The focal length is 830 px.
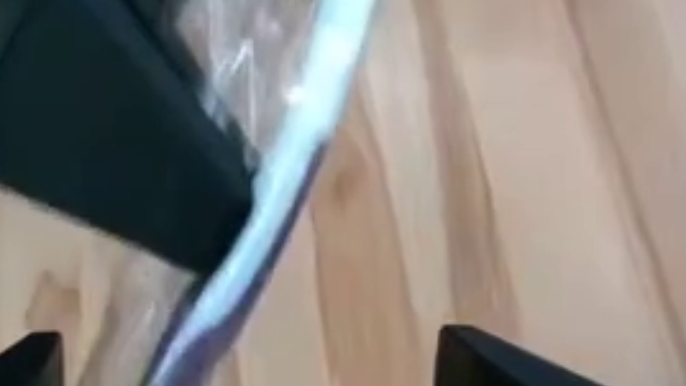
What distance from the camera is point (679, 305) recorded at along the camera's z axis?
35.4 centimetres

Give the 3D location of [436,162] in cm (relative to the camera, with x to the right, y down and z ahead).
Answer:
(4.1, -1.4, 40.6)

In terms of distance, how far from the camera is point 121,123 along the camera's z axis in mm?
104

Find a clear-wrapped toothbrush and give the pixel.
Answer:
(262, 218)

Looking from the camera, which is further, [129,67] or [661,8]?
[661,8]

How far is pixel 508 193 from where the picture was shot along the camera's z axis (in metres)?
0.391

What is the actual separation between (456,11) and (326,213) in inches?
4.72

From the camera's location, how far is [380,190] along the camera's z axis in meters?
0.410

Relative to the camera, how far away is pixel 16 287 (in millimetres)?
452

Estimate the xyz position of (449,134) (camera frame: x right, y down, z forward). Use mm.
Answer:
(48, -28, 410)

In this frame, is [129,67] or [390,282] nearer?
[129,67]

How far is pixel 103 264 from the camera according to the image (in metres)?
0.441

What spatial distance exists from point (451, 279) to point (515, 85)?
0.318 feet

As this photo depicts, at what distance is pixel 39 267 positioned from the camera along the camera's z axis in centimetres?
45.2

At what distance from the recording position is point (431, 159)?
1.338 ft

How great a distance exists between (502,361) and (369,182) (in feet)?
1.035

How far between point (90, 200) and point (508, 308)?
0.289 metres

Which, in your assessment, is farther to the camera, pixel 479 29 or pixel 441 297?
pixel 479 29
